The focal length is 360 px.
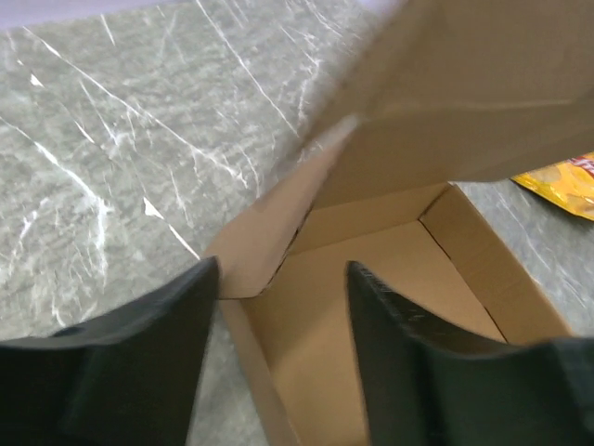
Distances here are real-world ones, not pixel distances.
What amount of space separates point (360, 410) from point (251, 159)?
26.7 cm

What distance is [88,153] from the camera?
13.52 inches

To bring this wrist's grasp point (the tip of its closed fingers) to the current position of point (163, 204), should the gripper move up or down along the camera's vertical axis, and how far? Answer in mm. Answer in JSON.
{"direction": "up", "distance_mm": 37}

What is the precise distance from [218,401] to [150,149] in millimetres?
248

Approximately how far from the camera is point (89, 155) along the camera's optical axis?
0.342 metres

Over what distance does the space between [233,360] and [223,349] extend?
0.038 feet

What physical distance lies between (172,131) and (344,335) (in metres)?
0.274

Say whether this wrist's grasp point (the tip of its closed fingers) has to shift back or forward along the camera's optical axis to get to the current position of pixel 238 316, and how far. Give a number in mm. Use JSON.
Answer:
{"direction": "forward", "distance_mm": 125}

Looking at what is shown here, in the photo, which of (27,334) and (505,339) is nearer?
(27,334)

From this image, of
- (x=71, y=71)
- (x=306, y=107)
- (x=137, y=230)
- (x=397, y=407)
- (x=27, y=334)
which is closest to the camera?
(x=397, y=407)

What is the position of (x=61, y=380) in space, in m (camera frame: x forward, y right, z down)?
(0.051, -0.033, 0.022)

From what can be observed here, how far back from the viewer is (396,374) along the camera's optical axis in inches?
2.97

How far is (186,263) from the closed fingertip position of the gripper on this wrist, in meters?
0.186

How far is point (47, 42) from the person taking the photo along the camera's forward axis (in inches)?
16.01

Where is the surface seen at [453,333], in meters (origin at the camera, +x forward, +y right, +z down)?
(0.078, 0.034, 0.023)

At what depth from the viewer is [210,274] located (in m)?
0.133

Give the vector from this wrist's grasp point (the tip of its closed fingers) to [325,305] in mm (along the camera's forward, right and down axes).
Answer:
(180, 33, 55)

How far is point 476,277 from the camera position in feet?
1.255

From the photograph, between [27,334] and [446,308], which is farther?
[446,308]

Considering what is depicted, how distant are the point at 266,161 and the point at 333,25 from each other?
0.371 meters

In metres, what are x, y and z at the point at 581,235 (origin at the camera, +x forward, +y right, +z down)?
(0.508, 0.404, 0.014)

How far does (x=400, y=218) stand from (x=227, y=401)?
0.825ft

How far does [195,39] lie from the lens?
1.611ft

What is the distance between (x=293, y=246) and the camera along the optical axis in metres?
0.335

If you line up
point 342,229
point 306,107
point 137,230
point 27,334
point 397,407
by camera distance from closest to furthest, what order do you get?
point 397,407 → point 27,334 → point 137,230 → point 342,229 → point 306,107

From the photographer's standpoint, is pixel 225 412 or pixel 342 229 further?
pixel 342 229

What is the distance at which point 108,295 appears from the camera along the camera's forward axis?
0.279m
